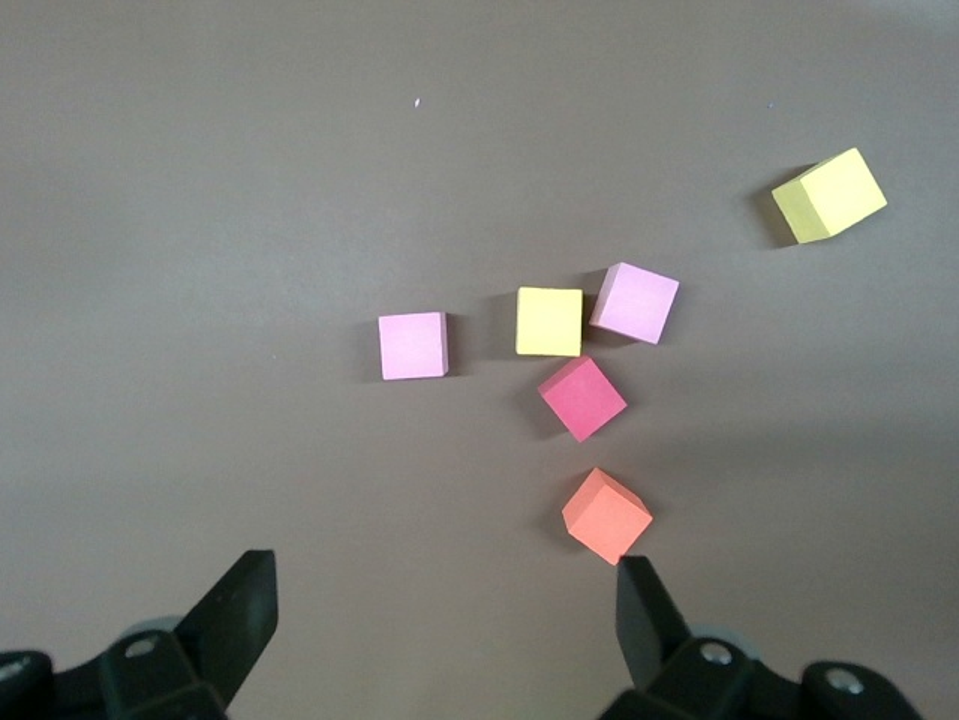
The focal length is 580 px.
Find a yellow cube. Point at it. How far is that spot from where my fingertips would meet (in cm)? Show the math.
Where the fingertips would meet: at (447, 586), depth ≈ 16.4 cm
Yellow cube: at (836, 194), depth ≈ 53.7 cm
Forward = object depth - fingertip depth = 53.7 - 16.4 = 37.3 cm
Right of the fingertips ≈ 33.9 cm
Down from the fingertips ≈ -22.3 cm
Straight-line distance = √(forward² + right² + down²) = √(37.3² + 33.9² + (-22.3)²) = 55.1 cm
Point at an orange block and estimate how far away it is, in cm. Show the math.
Pixel: (604, 516)
Edges: (574, 493), (635, 539)
Size in the image = √((635 - 574)² + (539 - 493)²) = 76 px
True size ≈ 7.7 cm
Depth = focal length × true size / size in the image = 580 × 7.7 / 76 = 58.8 cm
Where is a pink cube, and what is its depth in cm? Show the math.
Pixel: (411, 338)
Edges: (381, 347), (446, 344)
Size in the image = √((446 - 381)² + (347 - 344)²) = 65 px
True size ≈ 6.2 cm
Depth = focal length × true size / size in the image = 580 × 6.2 / 65 = 55.3 cm
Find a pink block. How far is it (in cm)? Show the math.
Pixel: (580, 396)
Edges: (561, 370), (603, 424)
Size in the image = √((603 - 561)² + (424 - 370)²) = 68 px
True size ≈ 6.7 cm
Depth = focal length × true size / size in the image = 580 × 6.7 / 68 = 57.1 cm
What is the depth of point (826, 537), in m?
0.629
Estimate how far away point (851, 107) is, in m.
0.587
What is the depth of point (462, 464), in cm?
63.3
